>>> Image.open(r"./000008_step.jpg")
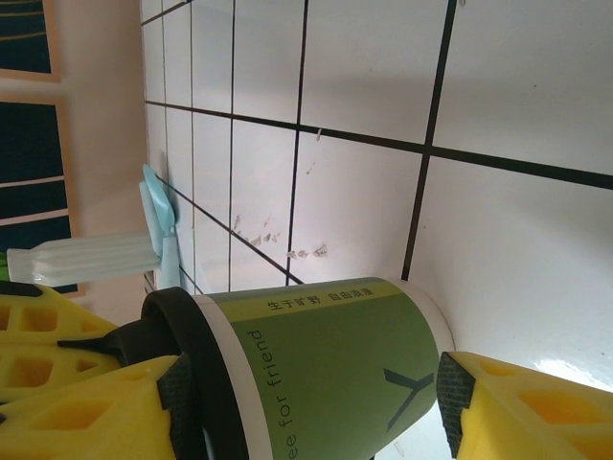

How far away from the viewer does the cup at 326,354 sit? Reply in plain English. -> From where the picture was taken, the cup at 326,354 is about 117mm away.
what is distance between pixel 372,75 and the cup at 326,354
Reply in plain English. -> Pixel 372,75 and the cup at 326,354 sit about 131mm from each other.
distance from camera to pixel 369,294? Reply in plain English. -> The z-distance from the camera to pixel 369,294 is 151mm.
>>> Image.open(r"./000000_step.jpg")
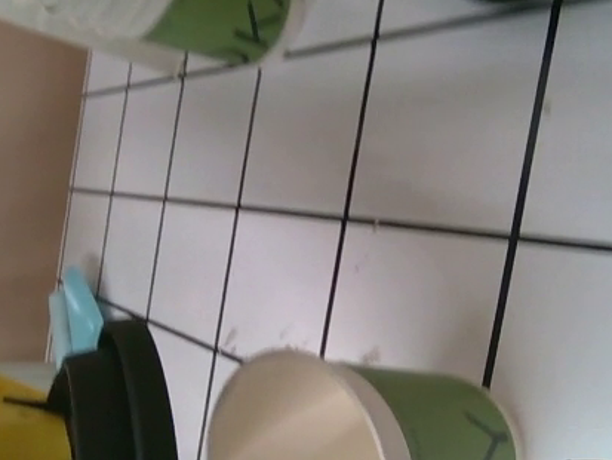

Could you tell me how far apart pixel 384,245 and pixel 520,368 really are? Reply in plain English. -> Pixel 520,368 lies at a distance from pixel 384,245 of about 93mm.
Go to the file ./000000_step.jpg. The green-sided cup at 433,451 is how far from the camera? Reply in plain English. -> The scene depth at the green-sided cup at 433,451 is 186mm.
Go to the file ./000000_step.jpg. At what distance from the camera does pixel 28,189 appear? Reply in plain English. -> The photo places pixel 28,189 at a depth of 664mm.
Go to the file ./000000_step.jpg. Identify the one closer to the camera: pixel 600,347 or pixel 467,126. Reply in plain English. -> Between pixel 600,347 and pixel 467,126, the one that comes first in depth is pixel 600,347.
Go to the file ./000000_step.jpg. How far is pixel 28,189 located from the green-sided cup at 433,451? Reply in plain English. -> The direct distance between pixel 28,189 and the green-sided cup at 433,451 works out to 612mm.
